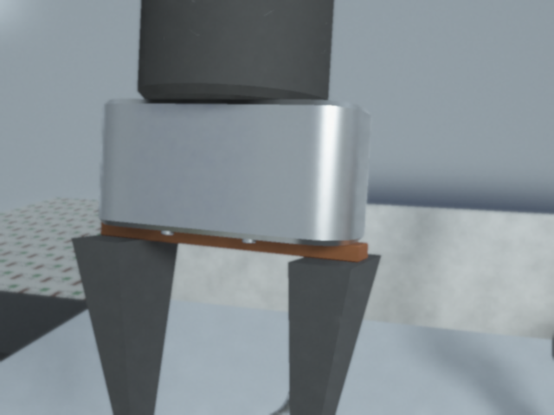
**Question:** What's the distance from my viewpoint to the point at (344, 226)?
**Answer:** 20.8 cm

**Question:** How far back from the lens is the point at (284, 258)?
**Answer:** 137.5 cm

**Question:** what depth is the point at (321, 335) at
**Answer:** 20.7 cm

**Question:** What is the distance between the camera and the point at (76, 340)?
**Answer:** 101.5 cm

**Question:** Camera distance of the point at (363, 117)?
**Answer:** 21.2 cm

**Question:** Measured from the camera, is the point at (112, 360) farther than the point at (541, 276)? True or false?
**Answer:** False

